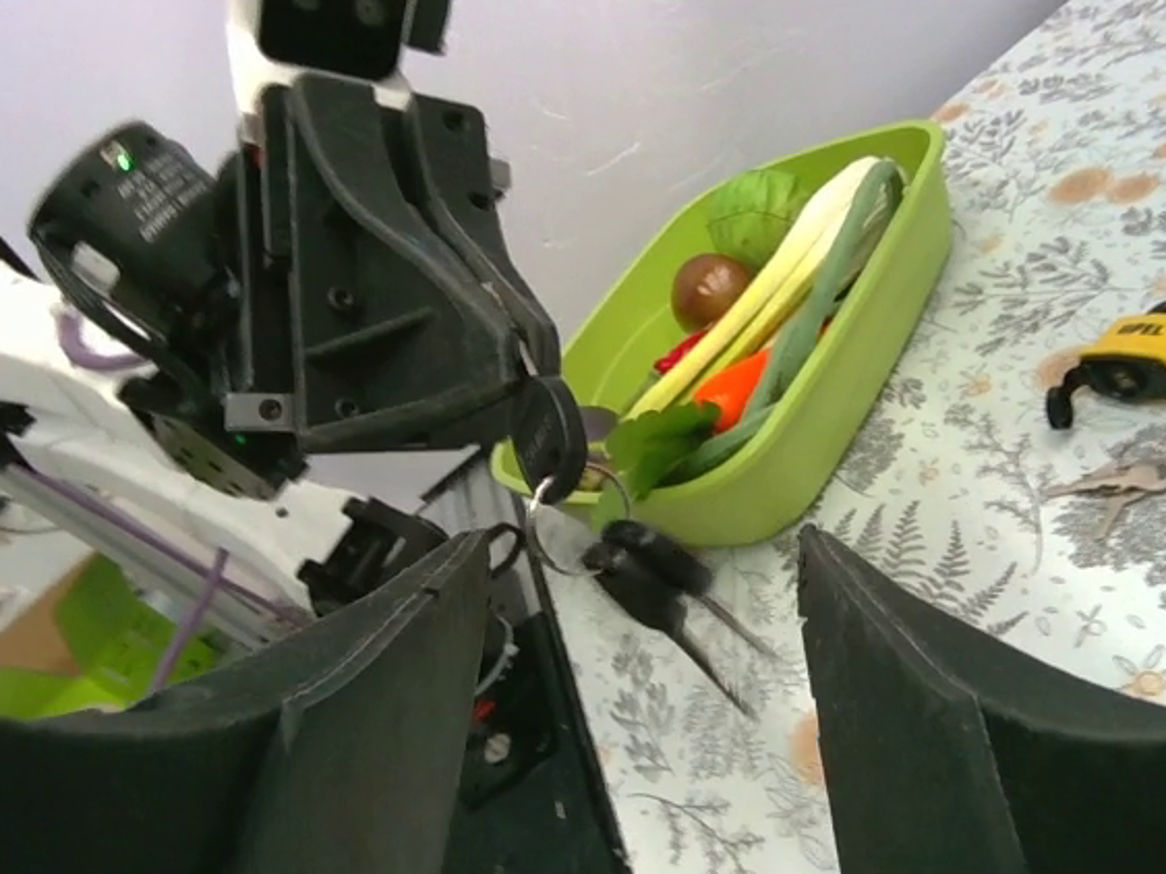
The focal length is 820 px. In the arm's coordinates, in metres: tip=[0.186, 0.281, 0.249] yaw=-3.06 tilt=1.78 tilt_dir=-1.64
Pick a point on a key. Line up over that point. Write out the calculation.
Key: pixel (657, 605)
Where the gripper would land: (643, 548)
Offset right in the image ≈ -0.003 m
Offset up in the image ≈ -0.006 m
Image right, in the arm's axes = (cos(yaw), sin(yaw)) = (cos(-3.06), sin(-3.06)) = (-0.997, -0.082)
Image up, in the arm's axes = (-sin(yaw), cos(yaw)) = (0.082, -0.997)
Move = offset right × image right + offset up × image up = -0.003 × (-0.997, -0.082) + (-0.006) × (0.082, -0.997) = (0.002, 0.006) m
New position = tip + move = (0.186, 0.281) + (0.002, 0.006) = (0.188, 0.287) m
Length of the move = √(0.002² + 0.006²) = 0.006 m
Already lined up (within 0.02 m)? 0.006 < 0.02, so yes
